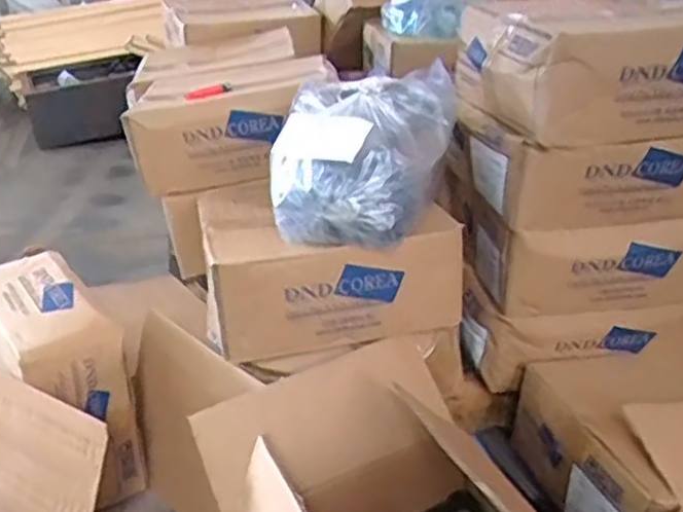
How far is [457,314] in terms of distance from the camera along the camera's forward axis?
1061mm

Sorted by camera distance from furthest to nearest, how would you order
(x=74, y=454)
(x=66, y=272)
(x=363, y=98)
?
1. (x=66, y=272)
2. (x=363, y=98)
3. (x=74, y=454)

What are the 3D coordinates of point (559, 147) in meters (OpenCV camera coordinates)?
(0.273, -0.136, 0.958)

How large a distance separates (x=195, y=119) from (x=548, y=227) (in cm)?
56.1

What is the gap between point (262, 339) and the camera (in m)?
0.972

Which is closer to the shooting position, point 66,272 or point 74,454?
point 74,454

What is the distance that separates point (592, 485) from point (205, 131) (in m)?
0.754

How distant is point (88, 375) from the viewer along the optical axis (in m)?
1.008

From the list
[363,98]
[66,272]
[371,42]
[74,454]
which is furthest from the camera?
[371,42]

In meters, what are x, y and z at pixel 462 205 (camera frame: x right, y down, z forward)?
(0.206, -0.087, 1.294)

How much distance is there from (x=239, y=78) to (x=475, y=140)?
1.835 feet

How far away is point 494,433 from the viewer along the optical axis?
119.3 cm

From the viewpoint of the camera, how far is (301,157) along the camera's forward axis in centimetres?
95.1

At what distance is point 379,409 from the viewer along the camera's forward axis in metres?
1.007

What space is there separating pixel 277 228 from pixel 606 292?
45.7cm

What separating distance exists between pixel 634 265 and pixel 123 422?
2.423ft

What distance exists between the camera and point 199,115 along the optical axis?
1.183m

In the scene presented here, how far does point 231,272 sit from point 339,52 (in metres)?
1.338

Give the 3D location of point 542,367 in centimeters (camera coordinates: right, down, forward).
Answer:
(28.3, 15.7, 107.3)

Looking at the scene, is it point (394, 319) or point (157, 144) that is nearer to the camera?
point (394, 319)

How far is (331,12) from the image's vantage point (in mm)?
2015

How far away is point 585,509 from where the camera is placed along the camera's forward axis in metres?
0.951

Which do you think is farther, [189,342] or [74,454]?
[189,342]
